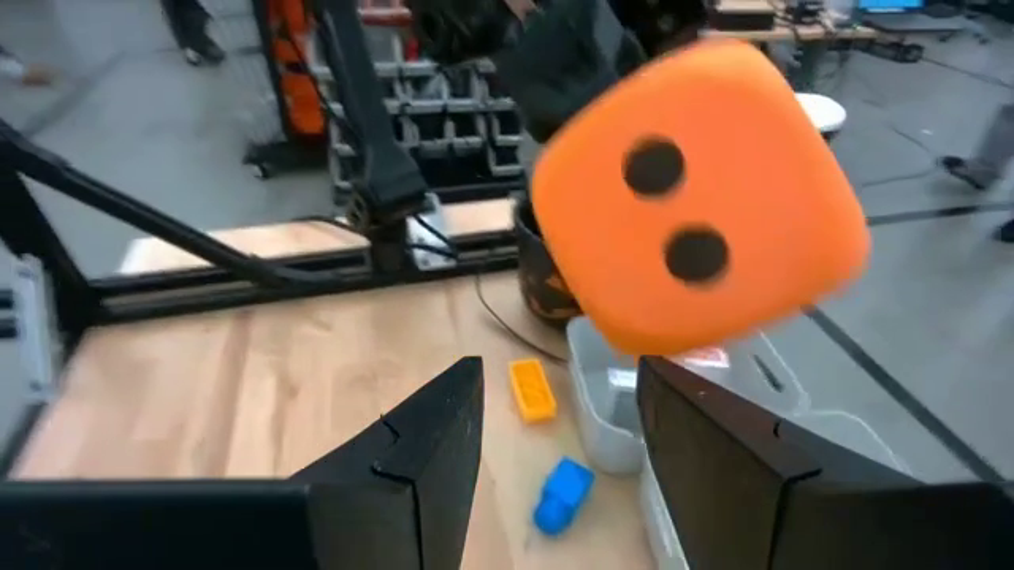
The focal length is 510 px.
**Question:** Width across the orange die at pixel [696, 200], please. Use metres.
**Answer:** Looks like 0.079 metres.

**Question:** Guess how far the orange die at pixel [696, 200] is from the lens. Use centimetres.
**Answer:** 14.2 centimetres or so.

